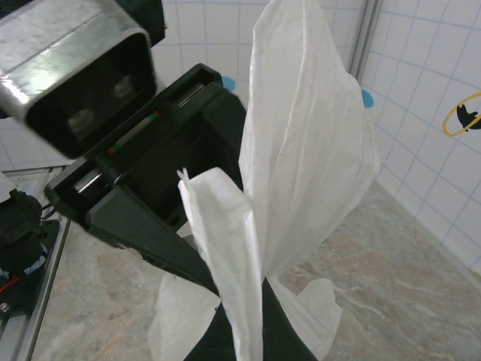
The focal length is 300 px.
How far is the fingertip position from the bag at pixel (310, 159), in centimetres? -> 4.9 centimetres from the fingertips.
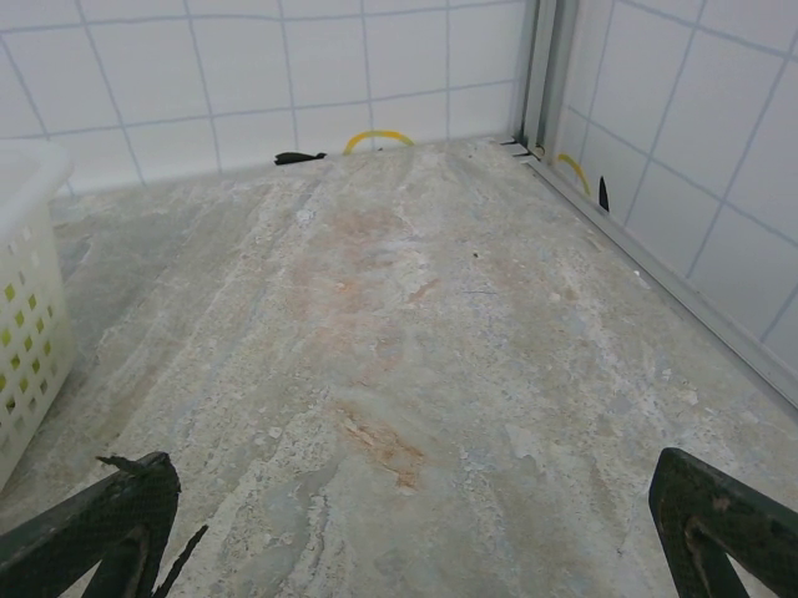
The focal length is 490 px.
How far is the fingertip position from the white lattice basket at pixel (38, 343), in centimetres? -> 19.3 centimetres from the fingertips.
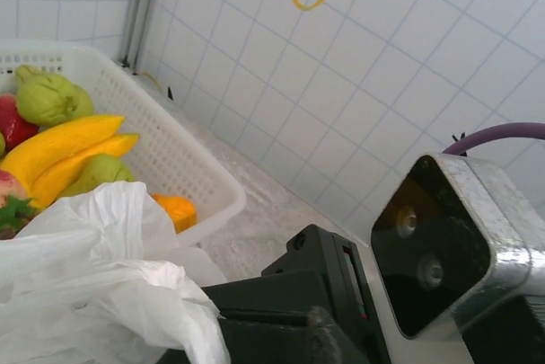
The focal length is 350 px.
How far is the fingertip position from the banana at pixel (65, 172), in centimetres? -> 38.4 centimetres from the fingertips.
